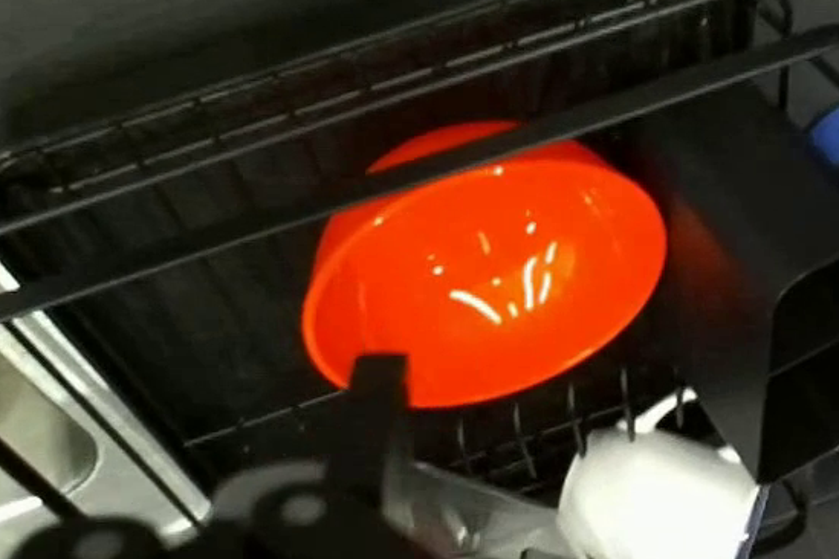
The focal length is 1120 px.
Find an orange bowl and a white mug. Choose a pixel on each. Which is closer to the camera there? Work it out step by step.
Orange bowl: pixel (489, 277), depth ≈ 46.2 cm
White mug: pixel (665, 516), depth ≈ 58.0 cm
Depths: 46.2 < 58.0
Closer: orange bowl
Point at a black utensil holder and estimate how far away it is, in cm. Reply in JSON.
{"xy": [757, 257], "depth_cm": 36.4}
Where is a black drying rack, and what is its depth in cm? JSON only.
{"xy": [145, 332], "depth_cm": 47.1}
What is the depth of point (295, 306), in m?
0.484
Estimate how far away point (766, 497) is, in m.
0.618
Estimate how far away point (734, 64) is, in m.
0.358
